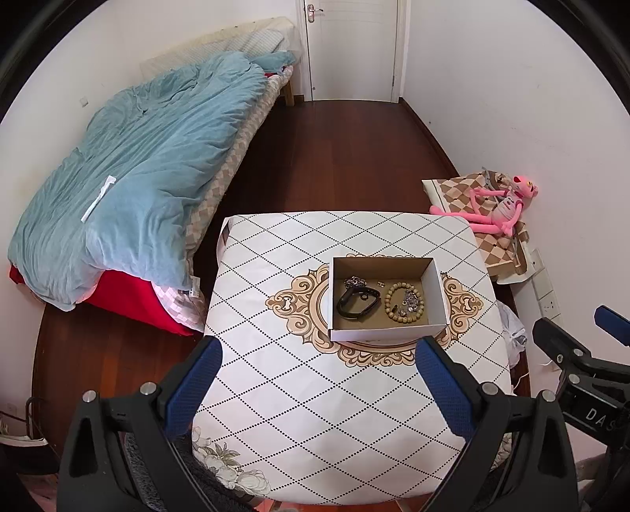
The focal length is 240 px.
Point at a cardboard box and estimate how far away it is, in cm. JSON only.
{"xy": [373, 320], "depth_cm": 39.7}
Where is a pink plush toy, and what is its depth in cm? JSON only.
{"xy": [502, 219], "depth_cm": 69.1}
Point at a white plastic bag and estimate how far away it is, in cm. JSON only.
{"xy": [515, 336], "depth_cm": 58.7}
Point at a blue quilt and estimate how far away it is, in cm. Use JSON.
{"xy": [165, 134], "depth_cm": 61.3}
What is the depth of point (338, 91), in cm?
188.0
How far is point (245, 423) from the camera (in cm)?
31.5
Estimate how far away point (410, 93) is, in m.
1.657
